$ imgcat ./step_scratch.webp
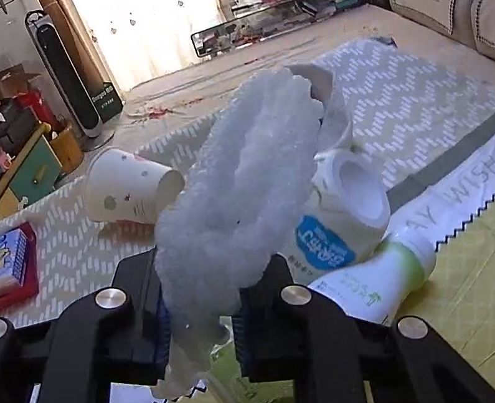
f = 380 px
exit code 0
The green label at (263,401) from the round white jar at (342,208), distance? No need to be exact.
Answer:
111 mm
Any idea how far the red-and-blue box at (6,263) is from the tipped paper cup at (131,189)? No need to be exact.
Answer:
162 mm
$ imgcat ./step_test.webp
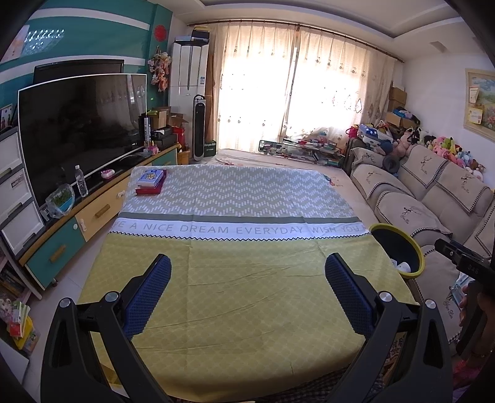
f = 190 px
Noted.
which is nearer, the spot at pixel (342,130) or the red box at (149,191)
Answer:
the red box at (149,191)
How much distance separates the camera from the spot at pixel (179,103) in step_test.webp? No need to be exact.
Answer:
2254 mm
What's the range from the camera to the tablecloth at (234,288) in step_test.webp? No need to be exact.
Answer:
267 mm
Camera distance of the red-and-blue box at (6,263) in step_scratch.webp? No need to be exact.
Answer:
340 mm
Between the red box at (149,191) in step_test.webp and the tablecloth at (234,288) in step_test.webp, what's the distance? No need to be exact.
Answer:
349 mm
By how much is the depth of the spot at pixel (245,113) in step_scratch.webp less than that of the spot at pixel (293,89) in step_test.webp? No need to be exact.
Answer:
2351 mm
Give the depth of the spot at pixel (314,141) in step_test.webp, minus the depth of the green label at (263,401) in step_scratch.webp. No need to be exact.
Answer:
2533 mm
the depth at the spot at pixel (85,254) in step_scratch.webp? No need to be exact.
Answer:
364 mm
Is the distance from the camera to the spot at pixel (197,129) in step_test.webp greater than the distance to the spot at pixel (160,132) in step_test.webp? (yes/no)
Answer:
yes
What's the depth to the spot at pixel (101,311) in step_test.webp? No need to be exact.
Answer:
50 mm
